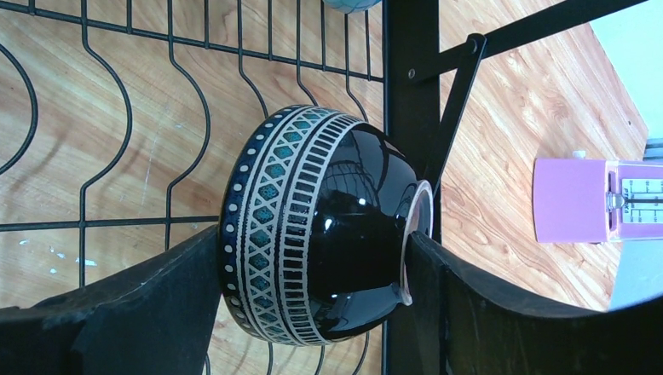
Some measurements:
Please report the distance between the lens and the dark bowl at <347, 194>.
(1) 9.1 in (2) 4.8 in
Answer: 2
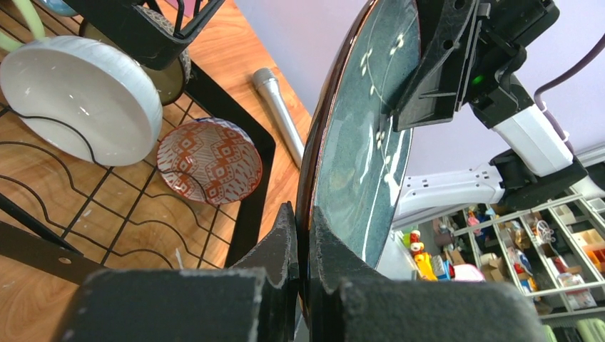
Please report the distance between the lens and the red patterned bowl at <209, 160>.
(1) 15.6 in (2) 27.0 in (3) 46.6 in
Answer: 1
